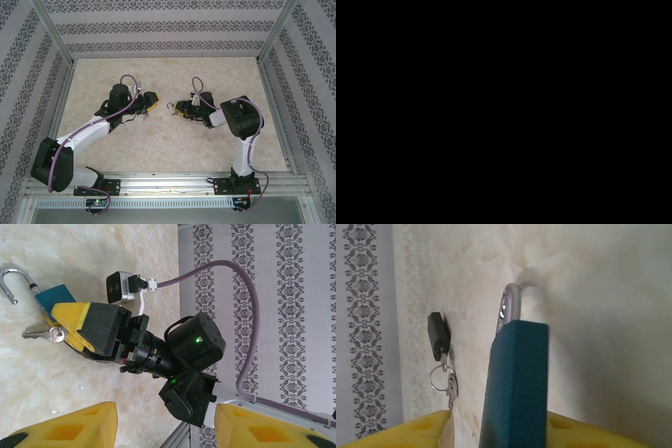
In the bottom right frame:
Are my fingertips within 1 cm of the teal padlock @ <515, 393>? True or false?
false

